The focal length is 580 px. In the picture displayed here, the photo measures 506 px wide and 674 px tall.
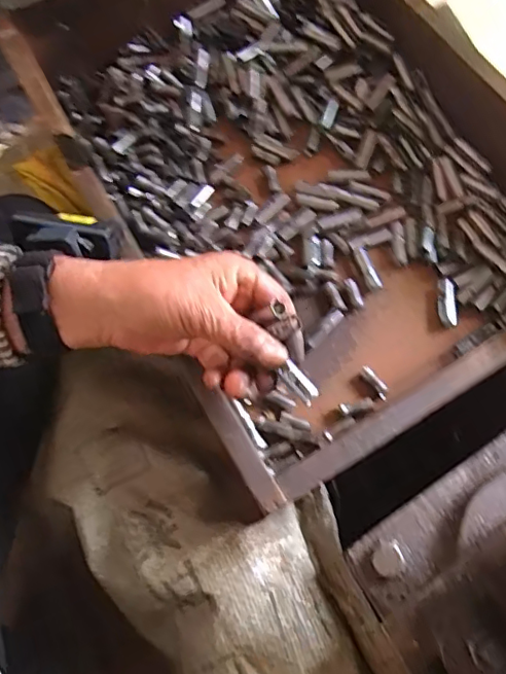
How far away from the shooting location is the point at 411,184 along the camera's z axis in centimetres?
49.2

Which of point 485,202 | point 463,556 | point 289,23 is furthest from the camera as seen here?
point 289,23

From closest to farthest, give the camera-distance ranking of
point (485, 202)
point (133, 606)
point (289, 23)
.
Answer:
point (133, 606), point (485, 202), point (289, 23)

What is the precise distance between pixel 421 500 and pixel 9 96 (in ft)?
3.355

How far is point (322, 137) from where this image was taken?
1.695ft

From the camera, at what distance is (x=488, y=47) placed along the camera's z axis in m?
1.265

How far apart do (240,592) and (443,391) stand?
0.614ft

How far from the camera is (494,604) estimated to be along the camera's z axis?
0.346 meters

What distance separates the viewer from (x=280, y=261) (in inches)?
19.12

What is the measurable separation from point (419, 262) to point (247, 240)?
14.8 centimetres

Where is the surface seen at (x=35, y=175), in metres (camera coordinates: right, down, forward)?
(-0.205, -0.154, 0.533)

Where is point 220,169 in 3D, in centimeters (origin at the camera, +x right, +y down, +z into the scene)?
(-2.9, -15.3, 50.6)

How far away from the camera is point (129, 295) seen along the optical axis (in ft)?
1.103

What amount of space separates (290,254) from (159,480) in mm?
206

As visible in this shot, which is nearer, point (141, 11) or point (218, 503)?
point (218, 503)

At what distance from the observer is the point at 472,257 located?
0.468 metres

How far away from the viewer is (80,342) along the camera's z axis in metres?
0.367

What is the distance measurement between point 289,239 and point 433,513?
0.239 meters

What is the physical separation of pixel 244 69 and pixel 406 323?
0.283m

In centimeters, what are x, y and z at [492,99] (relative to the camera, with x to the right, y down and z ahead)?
(19.7, -19.6, 44.8)

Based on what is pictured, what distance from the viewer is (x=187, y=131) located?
20.42 inches

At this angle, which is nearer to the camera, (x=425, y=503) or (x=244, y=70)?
(x=425, y=503)
